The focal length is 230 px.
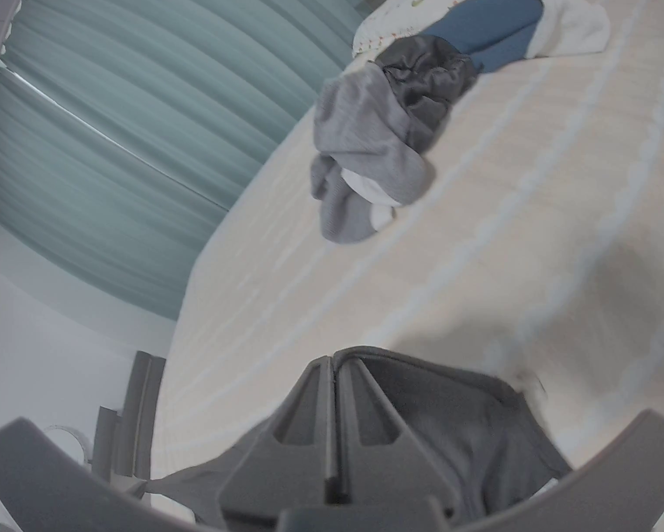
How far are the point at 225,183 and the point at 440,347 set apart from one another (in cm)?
157.4

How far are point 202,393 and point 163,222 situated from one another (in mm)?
1517

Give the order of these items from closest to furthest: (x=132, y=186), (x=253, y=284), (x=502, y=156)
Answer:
1. (x=502, y=156)
2. (x=253, y=284)
3. (x=132, y=186)

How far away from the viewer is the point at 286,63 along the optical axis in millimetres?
952

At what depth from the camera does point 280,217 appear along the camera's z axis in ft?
1.693

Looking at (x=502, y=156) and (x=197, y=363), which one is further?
(x=197, y=363)

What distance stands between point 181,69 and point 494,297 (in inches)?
63.02

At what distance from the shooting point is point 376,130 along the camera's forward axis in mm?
218

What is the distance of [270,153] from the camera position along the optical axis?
1.306 meters

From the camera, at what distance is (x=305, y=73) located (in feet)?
3.324

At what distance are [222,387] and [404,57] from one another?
2.026 feet

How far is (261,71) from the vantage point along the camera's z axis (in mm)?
954

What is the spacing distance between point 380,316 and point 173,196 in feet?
5.553

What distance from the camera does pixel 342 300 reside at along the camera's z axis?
0.256m

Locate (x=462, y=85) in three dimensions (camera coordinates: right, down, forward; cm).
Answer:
(18.1, -23.9, 22.3)

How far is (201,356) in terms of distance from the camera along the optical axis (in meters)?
0.537

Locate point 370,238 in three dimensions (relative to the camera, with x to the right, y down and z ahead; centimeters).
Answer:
(4.5, -3.1, 26.2)

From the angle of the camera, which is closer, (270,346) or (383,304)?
(383,304)

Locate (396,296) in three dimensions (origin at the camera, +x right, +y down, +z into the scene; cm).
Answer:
(6.0, 2.9, 20.7)

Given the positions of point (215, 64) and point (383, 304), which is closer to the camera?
point (383, 304)

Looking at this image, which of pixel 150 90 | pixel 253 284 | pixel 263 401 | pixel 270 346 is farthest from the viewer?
pixel 150 90

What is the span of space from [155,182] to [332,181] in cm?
157.2

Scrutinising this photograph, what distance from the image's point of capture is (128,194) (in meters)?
1.207
